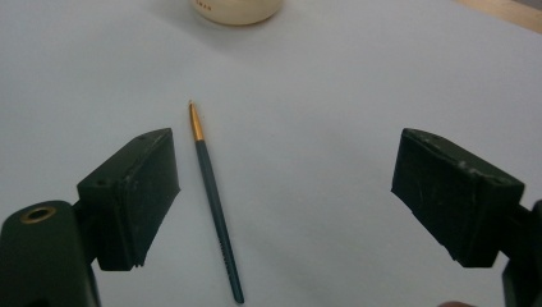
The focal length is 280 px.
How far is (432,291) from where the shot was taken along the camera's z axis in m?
0.163

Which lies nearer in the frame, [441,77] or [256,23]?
[441,77]

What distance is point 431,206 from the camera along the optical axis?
0.279ft

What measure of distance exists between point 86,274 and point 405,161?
9.3cm

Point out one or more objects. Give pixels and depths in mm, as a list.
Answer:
- brush (214, 197): 182 mm

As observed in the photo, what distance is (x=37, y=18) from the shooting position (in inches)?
10.44

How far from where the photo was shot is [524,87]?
0.825ft

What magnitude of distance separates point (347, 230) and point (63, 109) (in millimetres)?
230

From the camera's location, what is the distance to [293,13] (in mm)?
294

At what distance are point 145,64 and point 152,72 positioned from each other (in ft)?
0.041

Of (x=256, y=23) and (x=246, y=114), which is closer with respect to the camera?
(x=246, y=114)

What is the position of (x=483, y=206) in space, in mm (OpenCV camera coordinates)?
(54, 14, 70)

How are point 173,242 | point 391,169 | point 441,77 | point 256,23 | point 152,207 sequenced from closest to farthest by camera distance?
point 152,207
point 173,242
point 391,169
point 441,77
point 256,23

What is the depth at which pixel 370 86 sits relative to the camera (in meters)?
0.244

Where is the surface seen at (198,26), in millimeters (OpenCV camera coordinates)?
(-70, -125, 272)

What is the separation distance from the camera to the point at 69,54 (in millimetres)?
244

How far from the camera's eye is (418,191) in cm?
9.0
